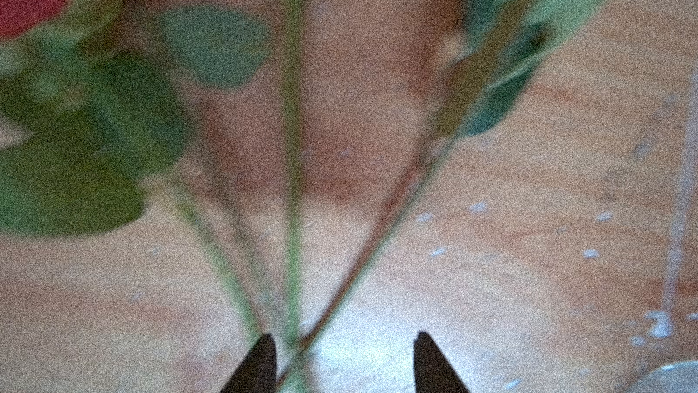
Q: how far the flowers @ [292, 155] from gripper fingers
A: 0.079 m
